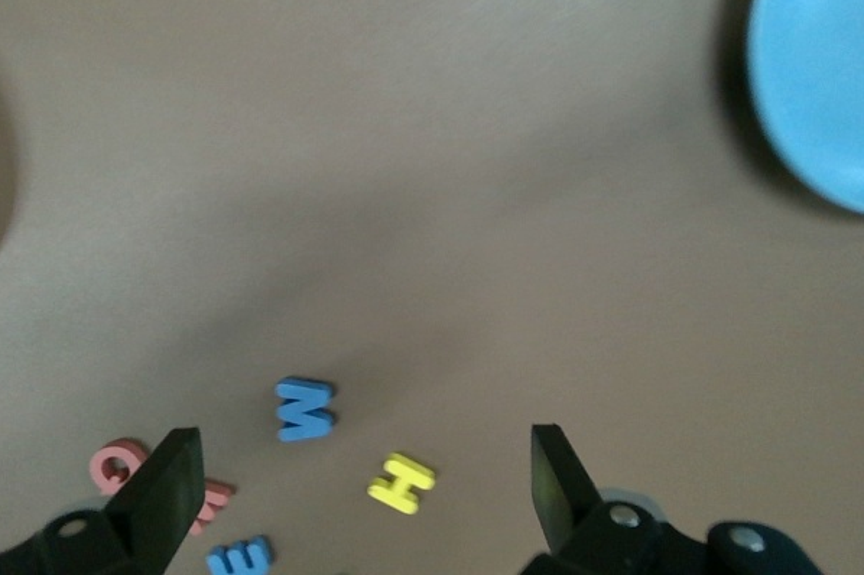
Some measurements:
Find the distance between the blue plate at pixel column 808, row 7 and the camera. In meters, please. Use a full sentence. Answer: The blue plate at pixel column 808, row 7 is at a depth of 0.294m.
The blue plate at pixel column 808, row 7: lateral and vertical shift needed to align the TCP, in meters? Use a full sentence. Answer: The alignment correction needed for the blue plate at pixel column 808, row 7 in the gripper's own frame is 0.226m right and 0.162m up.
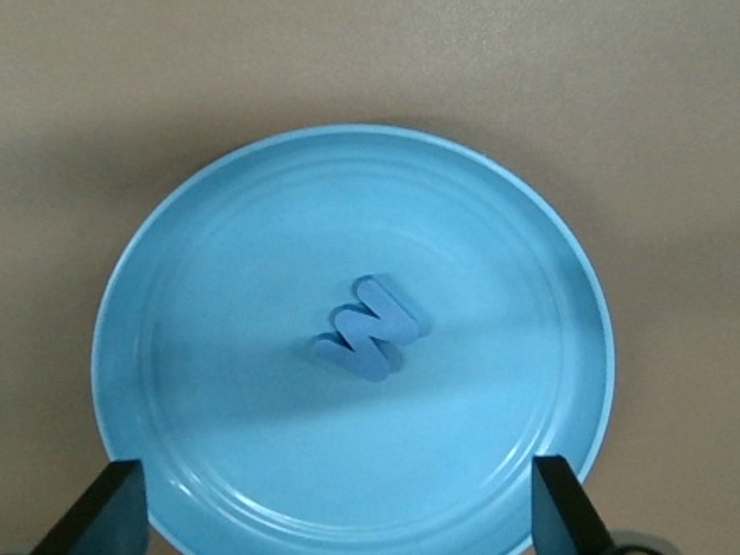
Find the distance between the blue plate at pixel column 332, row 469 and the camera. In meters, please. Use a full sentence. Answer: The blue plate at pixel column 332, row 469 is at a depth of 0.275m.
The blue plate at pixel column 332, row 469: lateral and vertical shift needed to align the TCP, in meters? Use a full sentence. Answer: The alignment correction needed for the blue plate at pixel column 332, row 469 in the gripper's own frame is 0.009m left and 0.055m down.
